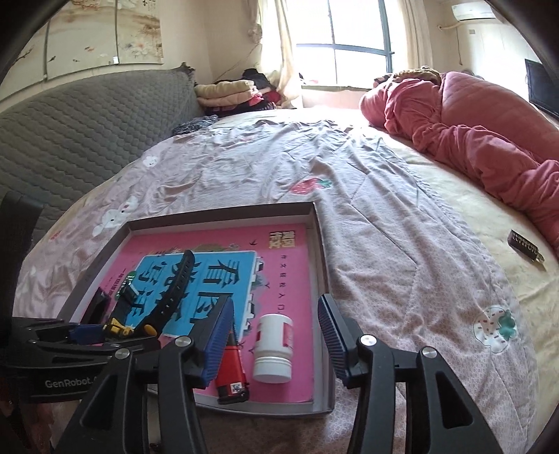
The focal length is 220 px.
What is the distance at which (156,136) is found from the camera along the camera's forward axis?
1.013 meters

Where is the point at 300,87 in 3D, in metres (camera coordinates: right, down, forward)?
(0.276, -1.854, 2.023)

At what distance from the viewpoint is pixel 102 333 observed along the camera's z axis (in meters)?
0.126

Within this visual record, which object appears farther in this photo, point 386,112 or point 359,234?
point 386,112

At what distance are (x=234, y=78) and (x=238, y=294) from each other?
2.801m

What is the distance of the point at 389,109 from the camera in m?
0.621

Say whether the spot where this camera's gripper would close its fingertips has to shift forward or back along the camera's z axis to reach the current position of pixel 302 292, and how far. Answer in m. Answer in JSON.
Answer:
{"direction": "forward", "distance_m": 0.063}

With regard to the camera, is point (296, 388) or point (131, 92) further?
point (131, 92)

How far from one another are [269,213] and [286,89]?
2428mm

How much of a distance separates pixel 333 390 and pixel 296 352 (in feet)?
0.175

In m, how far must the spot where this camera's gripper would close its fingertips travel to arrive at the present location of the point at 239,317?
0.066

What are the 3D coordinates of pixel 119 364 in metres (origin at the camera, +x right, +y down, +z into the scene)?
(-0.060, 0.045, 0.055)

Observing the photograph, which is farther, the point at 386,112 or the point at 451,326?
the point at 386,112

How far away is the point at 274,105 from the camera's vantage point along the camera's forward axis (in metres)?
1.644

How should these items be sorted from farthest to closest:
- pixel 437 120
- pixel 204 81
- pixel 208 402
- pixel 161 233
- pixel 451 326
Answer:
pixel 204 81
pixel 437 120
pixel 161 233
pixel 451 326
pixel 208 402

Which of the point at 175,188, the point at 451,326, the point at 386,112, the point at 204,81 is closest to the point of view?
the point at 451,326

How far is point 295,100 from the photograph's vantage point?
6.844 ft

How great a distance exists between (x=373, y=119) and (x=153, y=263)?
0.987 metres

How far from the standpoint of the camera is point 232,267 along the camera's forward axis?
0.229 metres

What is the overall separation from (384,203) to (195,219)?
0.284 meters

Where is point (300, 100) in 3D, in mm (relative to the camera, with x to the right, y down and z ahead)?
(276, -1728, 2138)

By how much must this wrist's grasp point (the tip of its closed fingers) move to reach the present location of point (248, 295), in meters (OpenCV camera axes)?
(-0.028, 0.012, 0.068)

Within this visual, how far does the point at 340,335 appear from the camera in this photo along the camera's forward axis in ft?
0.264

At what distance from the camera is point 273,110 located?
54.95 inches

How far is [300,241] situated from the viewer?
248mm

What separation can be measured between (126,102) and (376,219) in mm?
1283

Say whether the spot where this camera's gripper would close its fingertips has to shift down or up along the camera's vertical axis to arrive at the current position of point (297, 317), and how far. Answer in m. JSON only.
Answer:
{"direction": "down", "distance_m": 0.024}
